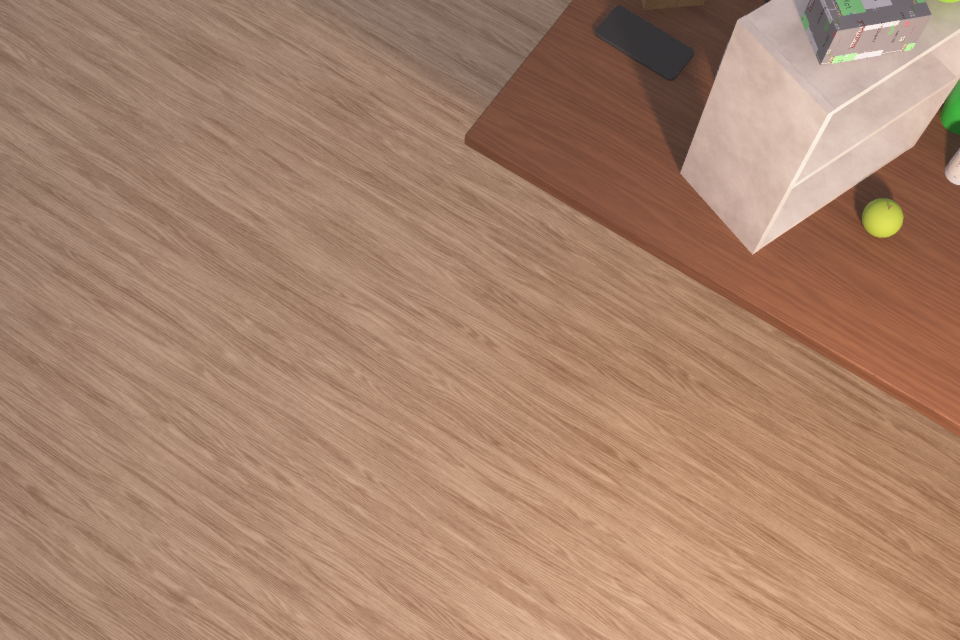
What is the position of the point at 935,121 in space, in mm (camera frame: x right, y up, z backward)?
(741, 323, -2021)

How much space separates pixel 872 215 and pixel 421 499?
1.06 m

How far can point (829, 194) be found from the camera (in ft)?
6.36

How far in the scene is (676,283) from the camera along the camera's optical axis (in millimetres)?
2710

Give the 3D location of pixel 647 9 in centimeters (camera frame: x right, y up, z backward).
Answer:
(28.1, 52.1, -208.4)

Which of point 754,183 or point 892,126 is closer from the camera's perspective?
point 754,183

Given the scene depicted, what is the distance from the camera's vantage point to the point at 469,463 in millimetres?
2518

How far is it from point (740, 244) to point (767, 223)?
0.319ft

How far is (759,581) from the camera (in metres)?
2.45

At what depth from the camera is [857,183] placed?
6.443 ft

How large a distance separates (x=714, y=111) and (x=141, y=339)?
1.37 m

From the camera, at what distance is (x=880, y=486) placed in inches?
100.00

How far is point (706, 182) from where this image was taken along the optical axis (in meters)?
1.90

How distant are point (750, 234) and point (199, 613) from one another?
126.8cm

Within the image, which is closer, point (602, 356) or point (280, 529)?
point (280, 529)

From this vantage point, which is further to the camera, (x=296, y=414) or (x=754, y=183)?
(x=296, y=414)

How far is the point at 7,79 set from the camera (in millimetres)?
2843

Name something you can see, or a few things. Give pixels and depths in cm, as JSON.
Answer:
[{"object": "box", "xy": [863, 27], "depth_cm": 152.7}]
